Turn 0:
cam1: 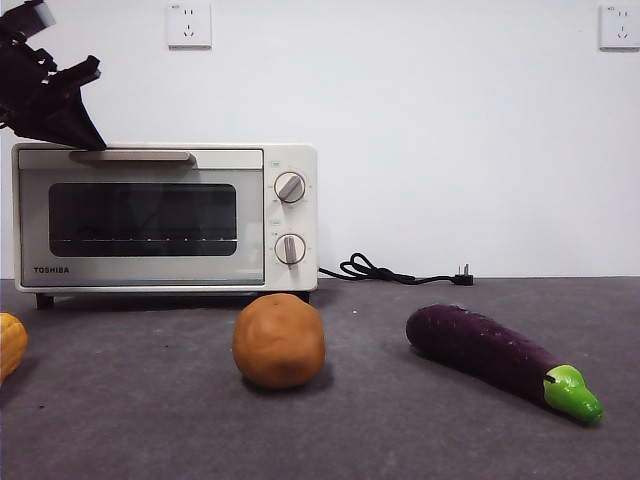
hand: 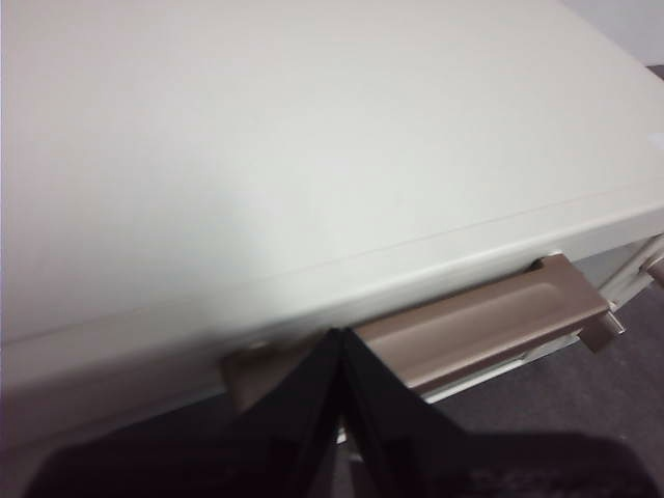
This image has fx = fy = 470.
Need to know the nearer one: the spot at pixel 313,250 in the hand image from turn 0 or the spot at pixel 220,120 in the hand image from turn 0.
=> spot at pixel 313,250 in the hand image from turn 0
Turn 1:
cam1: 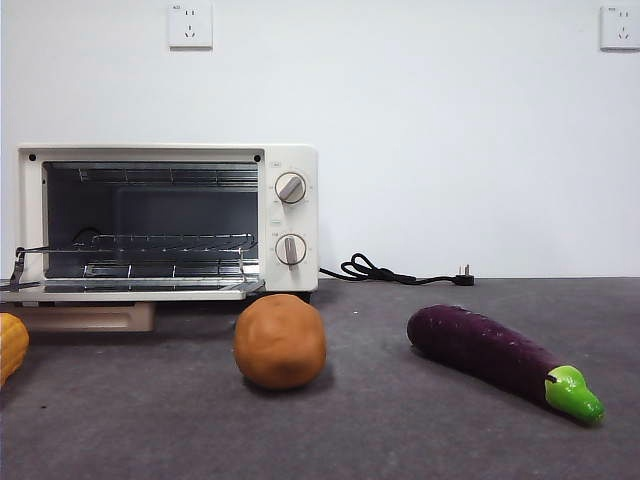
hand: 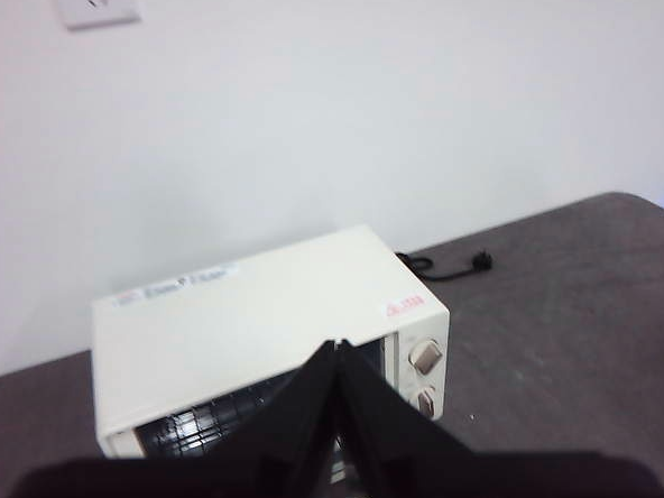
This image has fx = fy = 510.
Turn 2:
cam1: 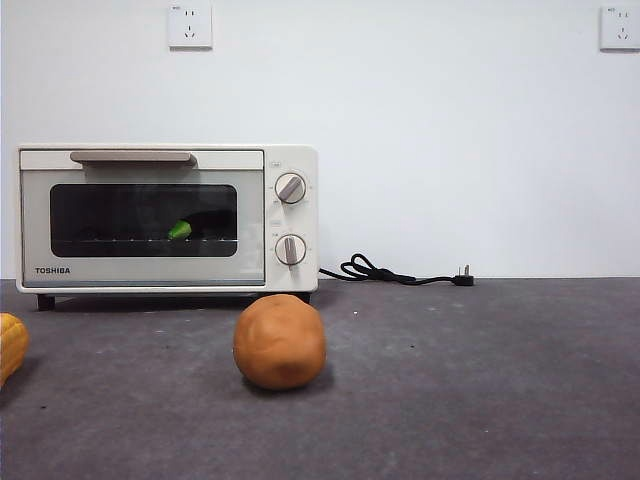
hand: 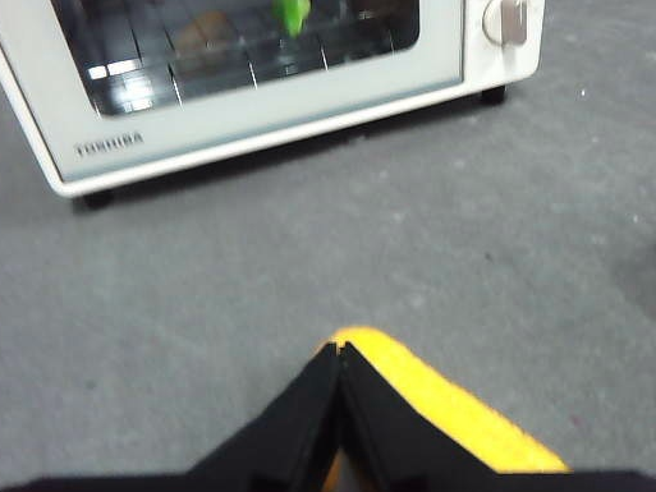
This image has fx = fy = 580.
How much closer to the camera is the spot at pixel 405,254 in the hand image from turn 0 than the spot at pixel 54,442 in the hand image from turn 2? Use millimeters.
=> 114
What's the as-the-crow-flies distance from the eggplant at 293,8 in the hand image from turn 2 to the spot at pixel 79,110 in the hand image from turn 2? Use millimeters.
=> 148
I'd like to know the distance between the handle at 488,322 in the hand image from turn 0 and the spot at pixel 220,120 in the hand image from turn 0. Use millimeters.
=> 119
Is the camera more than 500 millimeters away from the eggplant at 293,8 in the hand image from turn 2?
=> no
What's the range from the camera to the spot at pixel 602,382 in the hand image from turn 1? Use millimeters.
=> 705
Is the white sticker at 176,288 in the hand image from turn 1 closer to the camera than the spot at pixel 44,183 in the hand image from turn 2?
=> no
